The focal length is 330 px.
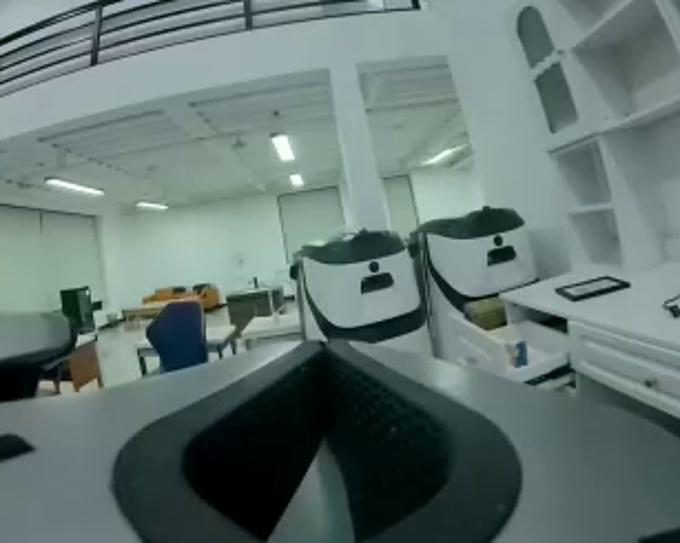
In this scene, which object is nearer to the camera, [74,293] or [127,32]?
[127,32]

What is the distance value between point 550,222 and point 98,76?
343.3 centimetres

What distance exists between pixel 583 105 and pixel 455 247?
0.872m

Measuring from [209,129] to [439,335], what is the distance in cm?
323.4

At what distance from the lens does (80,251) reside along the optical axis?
577.4cm

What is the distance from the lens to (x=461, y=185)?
242.69 inches

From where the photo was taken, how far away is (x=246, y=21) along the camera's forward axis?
7.245 ft

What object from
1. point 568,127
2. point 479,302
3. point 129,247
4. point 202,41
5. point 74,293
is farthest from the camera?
point 129,247

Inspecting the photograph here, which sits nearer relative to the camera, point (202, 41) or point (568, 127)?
point (568, 127)

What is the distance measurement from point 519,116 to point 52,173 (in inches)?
218.82

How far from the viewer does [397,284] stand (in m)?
1.597

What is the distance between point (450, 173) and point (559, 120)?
543.5cm

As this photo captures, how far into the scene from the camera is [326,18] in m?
2.079

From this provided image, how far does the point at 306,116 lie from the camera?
3604 millimetres

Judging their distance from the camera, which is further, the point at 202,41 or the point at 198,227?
the point at 198,227

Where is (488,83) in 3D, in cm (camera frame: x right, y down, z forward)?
(96.7, -114.1, 178.6)

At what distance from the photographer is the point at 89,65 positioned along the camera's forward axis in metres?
2.190

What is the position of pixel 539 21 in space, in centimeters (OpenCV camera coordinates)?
(78.0, -88.8, 91.8)

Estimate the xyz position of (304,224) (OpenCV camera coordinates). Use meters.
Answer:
(-0.680, -0.874, 6.359)

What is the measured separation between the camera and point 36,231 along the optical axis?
15.901 ft

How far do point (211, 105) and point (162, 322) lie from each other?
7.186ft

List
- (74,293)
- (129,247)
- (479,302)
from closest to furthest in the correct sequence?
(479,302), (74,293), (129,247)

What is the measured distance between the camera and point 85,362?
250.2 cm
